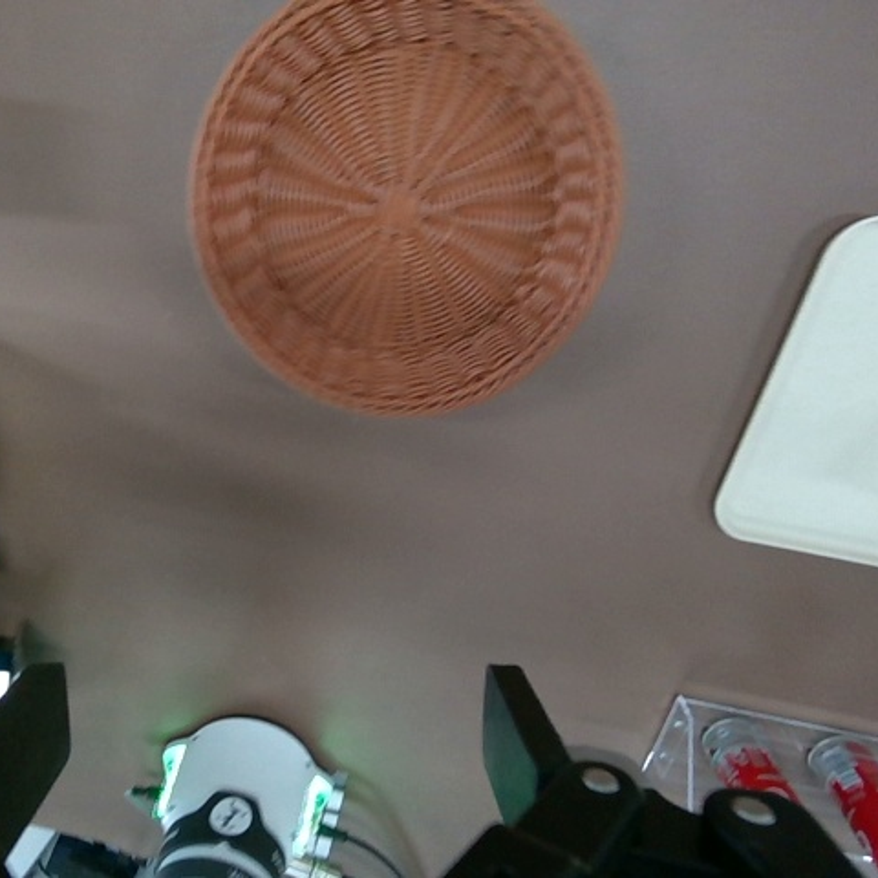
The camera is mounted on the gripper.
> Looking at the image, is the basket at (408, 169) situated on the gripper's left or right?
right
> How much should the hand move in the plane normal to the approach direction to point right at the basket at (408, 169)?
right: 6.9 cm / up: 19.4 cm
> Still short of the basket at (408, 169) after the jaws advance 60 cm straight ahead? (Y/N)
N
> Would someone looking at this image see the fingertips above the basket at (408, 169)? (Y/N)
N
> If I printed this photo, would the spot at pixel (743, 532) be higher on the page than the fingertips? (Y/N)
Y
